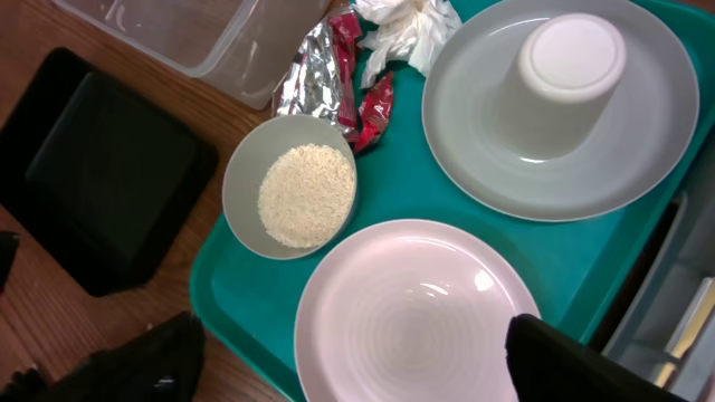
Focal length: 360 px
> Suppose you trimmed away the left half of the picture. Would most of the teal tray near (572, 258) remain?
yes
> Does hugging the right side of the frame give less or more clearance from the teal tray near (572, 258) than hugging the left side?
less
